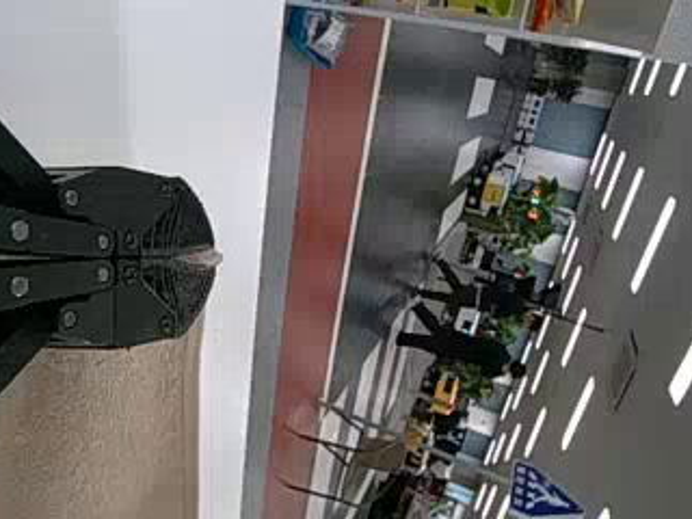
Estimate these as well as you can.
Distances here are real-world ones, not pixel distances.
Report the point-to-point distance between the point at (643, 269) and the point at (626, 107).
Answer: 6.81 metres
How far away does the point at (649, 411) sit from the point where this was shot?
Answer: 4.19 metres
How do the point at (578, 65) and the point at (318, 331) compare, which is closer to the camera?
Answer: the point at (318, 331)
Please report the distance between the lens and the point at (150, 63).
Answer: 0.31 metres
